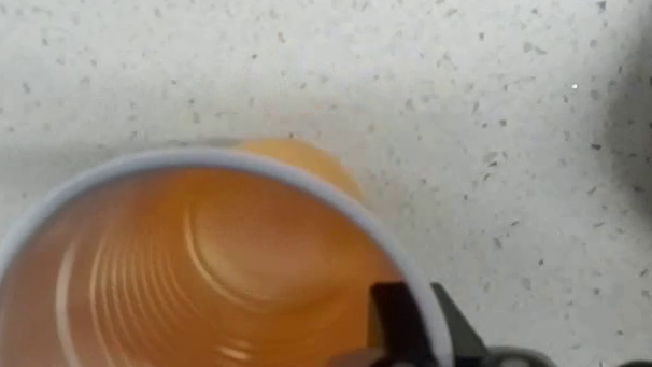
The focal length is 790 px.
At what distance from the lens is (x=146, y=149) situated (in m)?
0.271

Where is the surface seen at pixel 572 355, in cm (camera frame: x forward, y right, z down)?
(27.9, 8.6, 6.1)

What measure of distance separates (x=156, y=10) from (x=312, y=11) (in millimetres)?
50

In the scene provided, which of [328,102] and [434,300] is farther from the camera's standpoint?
[328,102]

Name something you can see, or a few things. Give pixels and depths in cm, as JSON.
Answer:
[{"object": "orange cup", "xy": [218, 294], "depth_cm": 23.1}]

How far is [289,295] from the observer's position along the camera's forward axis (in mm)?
236

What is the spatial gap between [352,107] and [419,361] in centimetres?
14.3

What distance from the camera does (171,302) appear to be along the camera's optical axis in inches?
8.57

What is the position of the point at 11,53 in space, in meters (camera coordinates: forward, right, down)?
(0.263, -0.106, -0.044)

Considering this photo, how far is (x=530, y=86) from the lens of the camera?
0.852ft

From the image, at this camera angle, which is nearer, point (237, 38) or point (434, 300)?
point (434, 300)

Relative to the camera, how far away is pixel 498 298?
27.6 cm

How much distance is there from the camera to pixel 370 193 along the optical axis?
0.270 m

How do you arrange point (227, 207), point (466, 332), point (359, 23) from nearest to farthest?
1. point (466, 332)
2. point (227, 207)
3. point (359, 23)

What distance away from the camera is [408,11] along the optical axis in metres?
0.257

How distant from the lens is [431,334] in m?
0.144

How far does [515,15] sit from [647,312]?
0.360ft
